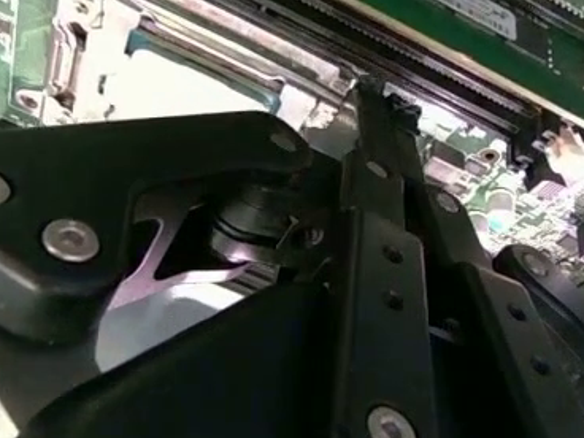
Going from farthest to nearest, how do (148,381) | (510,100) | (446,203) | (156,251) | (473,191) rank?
(473,191) > (510,100) > (446,203) > (156,251) > (148,381)

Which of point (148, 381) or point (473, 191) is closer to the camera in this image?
point (148, 381)

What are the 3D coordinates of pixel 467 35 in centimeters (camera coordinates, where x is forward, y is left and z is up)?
(11.3, -3.3, 3.4)

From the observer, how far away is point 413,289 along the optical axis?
0.086 meters

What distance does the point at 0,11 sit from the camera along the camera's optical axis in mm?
171

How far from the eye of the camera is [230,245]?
0.109m

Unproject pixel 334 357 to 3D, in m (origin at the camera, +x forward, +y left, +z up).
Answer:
(0.071, -0.005, -0.015)

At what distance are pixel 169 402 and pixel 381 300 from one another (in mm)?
29

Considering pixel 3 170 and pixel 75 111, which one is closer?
pixel 3 170

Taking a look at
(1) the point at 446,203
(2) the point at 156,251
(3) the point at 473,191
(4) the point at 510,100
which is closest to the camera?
(2) the point at 156,251

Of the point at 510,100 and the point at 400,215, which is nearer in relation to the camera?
the point at 400,215

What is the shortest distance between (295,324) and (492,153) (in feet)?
0.355

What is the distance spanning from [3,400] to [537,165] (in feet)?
0.411

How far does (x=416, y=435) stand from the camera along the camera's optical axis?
0.213 feet

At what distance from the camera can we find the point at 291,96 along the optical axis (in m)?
0.163

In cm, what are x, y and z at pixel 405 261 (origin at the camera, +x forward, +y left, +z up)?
(9.1, -1.6, -0.6)

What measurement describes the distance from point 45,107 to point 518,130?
0.136 metres

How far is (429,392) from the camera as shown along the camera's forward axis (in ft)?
0.232

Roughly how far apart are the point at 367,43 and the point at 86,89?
8.2cm

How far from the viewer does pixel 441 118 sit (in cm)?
16.2

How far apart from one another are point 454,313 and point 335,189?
32 millimetres

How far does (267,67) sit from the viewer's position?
16.0 centimetres

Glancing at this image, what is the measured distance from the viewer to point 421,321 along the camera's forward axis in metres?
0.081
